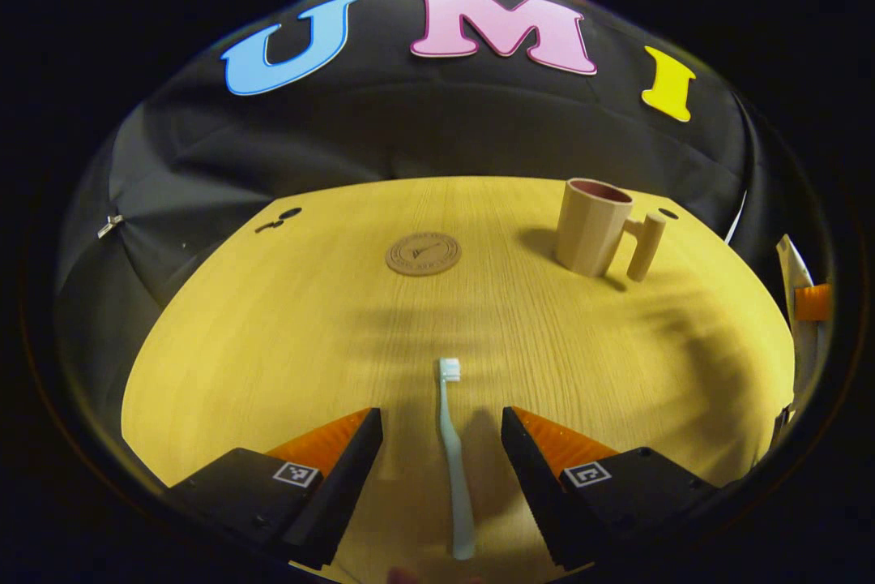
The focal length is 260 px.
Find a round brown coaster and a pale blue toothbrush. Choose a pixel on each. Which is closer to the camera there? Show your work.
Round brown coaster: at (424, 255), depth: about 31.5 cm
Pale blue toothbrush: at (452, 454), depth: about 14.3 cm
Depths: 14.3 < 31.5
Closer to the camera: pale blue toothbrush
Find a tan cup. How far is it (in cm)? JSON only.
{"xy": [593, 227], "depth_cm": 22.7}
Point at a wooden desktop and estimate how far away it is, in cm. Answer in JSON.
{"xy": [313, 324], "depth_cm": 23.6}
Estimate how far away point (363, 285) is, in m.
0.279
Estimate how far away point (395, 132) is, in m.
0.418
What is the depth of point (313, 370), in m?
0.198
